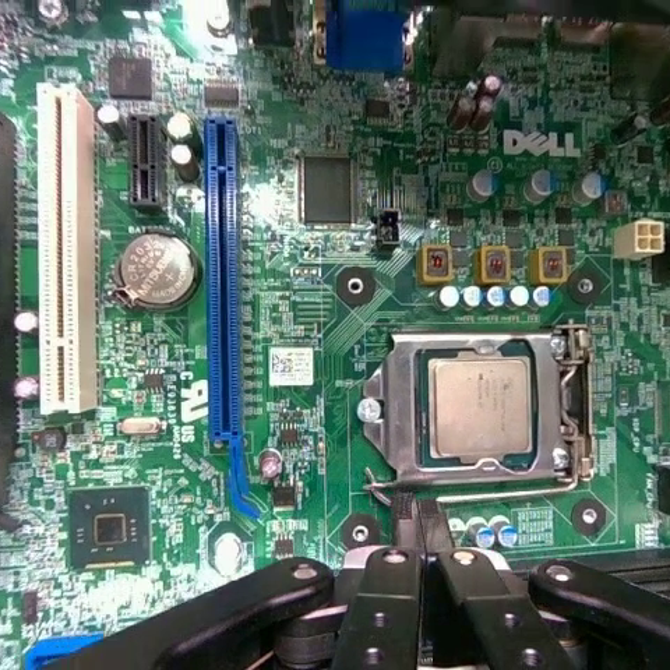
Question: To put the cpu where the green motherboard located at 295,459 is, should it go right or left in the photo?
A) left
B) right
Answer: A) left

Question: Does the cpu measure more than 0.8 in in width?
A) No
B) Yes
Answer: B) Yes

